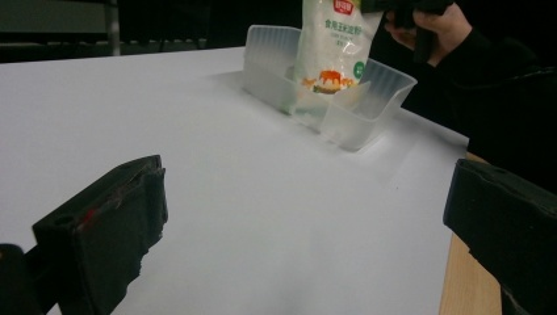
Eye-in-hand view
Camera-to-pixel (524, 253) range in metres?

0.064 meters

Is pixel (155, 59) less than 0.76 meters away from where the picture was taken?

Yes

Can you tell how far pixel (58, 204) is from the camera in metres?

0.199 meters

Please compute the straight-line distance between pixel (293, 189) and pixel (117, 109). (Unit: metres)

0.213 meters

